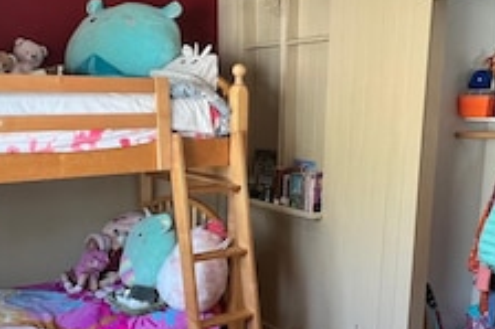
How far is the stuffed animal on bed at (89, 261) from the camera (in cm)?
319.6
